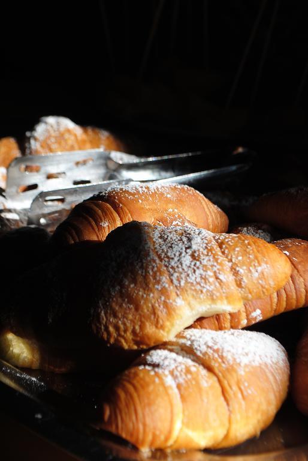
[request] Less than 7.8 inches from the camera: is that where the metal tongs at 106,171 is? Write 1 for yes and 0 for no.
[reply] 0
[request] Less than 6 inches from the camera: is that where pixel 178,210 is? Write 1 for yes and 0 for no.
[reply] 0
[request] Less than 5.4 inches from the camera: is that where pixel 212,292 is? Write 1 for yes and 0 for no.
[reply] 0
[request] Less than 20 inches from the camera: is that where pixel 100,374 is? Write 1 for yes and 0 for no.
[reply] 1
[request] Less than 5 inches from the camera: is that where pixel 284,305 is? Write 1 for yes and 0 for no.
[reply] 0
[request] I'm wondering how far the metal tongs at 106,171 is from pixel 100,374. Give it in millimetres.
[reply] 231 millimetres
